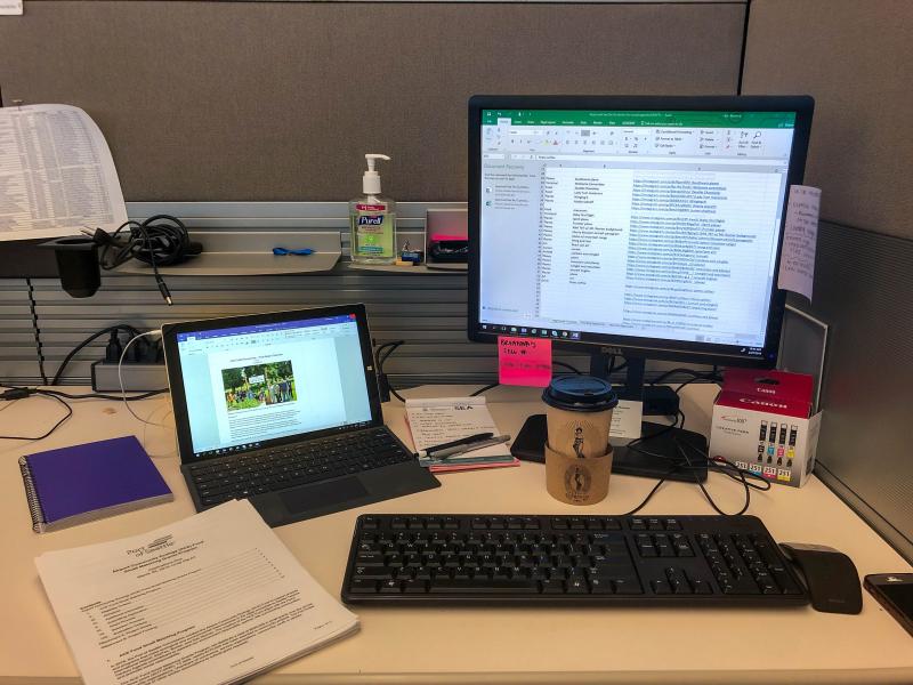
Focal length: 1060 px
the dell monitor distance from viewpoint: 4.1 ft
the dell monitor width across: 1.4 ft
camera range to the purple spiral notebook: 4.0 ft
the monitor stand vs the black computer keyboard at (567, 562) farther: the monitor stand
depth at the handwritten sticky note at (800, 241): 4.0 ft
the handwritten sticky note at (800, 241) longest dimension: 0.4 ft
